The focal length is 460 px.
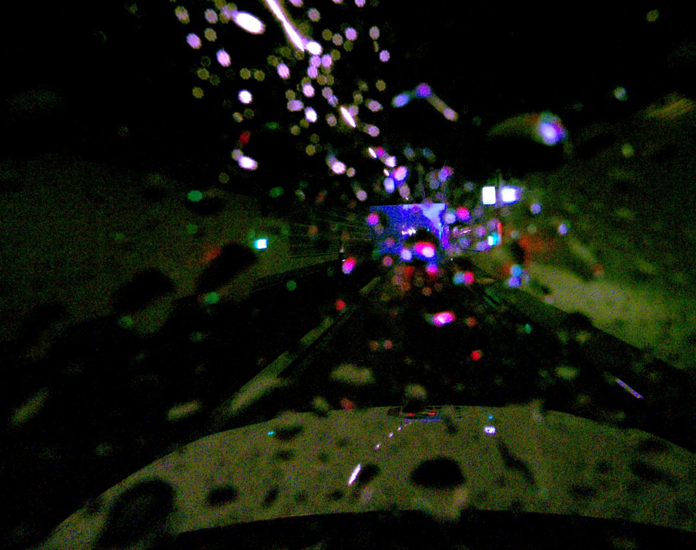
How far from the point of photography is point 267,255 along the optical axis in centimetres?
1865

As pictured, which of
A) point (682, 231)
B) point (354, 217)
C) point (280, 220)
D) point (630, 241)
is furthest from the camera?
point (354, 217)

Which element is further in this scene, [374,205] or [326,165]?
[374,205]

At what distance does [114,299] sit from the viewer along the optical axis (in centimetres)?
1010

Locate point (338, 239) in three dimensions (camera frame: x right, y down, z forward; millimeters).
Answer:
(-630, -2453, 31883)

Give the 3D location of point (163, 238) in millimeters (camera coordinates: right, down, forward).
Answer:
(-4382, -896, 11759)

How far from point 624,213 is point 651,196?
2.49 ft

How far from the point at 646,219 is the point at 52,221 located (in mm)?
9284

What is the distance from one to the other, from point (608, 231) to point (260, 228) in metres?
13.8

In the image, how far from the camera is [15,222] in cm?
789

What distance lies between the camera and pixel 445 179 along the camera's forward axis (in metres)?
27.8

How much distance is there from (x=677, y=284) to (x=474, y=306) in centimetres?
499

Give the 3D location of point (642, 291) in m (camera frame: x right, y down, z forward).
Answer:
(3.69, 0.24, 5.30)

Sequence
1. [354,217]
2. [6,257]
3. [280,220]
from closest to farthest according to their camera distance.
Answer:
1. [6,257]
2. [280,220]
3. [354,217]

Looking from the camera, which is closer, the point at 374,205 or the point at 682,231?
the point at 682,231

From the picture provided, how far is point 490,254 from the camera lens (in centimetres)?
1711

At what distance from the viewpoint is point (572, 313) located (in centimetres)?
779

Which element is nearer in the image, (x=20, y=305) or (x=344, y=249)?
(x=20, y=305)

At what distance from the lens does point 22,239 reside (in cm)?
803

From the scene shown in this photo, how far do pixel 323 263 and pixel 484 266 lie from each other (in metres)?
10.4

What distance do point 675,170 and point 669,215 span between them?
1.61 ft

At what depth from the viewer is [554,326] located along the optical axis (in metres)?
6.89

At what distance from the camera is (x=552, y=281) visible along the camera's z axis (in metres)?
9.12
